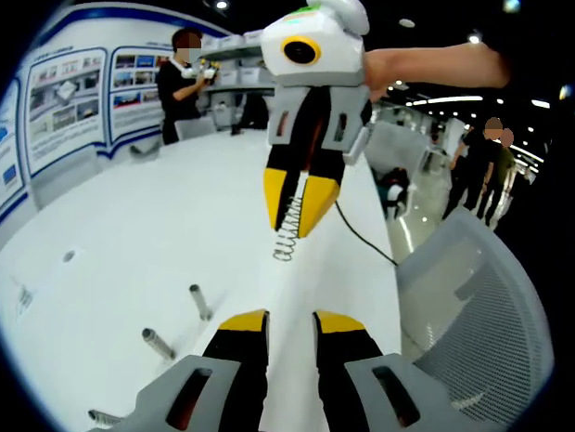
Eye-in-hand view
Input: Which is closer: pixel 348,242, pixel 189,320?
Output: Pixel 189,320.
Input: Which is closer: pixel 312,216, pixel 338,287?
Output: Pixel 312,216.
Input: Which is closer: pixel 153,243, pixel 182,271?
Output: Pixel 182,271.
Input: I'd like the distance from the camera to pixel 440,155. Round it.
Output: Approx. 155 inches.
